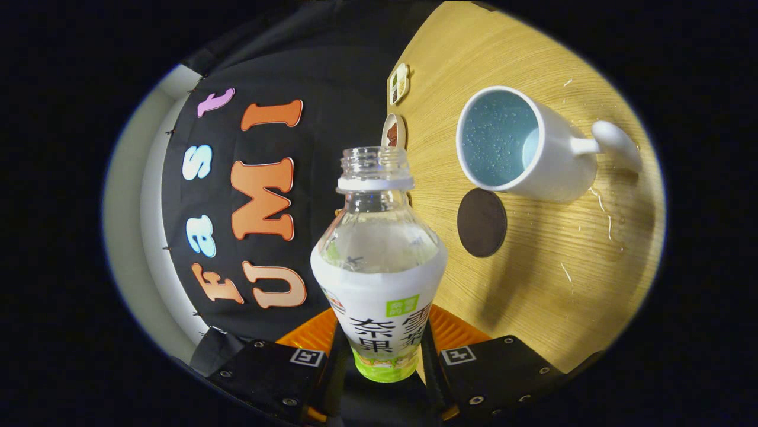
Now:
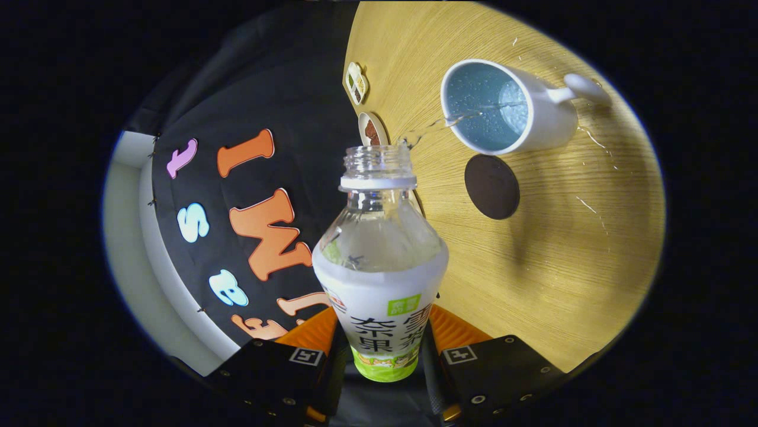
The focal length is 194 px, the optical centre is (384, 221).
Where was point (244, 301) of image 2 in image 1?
[211, 252]
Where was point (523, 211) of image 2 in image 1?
[500, 256]
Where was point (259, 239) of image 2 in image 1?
[250, 198]
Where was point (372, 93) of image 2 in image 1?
[409, 98]
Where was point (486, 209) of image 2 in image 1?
[468, 242]
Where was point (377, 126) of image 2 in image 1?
[400, 130]
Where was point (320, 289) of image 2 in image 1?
[284, 266]
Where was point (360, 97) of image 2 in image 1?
[396, 98]
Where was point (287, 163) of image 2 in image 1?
[305, 137]
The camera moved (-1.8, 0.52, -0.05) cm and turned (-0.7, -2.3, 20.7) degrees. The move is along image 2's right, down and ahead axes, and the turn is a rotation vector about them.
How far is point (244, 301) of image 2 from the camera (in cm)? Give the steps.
Same point in image 1: (211, 252)
Lens distortion: too large to triangulate
Depth by eye ≈ 68.4 cm
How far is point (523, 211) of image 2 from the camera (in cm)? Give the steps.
Same point in image 1: (500, 256)
Lens distortion: too large to triangulate
Depth by eye ≈ 21.0 cm
